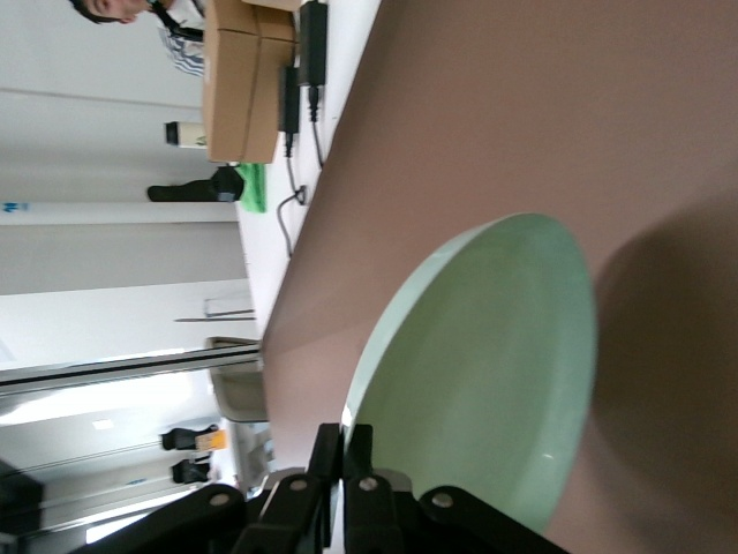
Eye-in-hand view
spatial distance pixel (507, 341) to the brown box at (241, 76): 777 millimetres
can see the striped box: no
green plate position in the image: (484, 371)
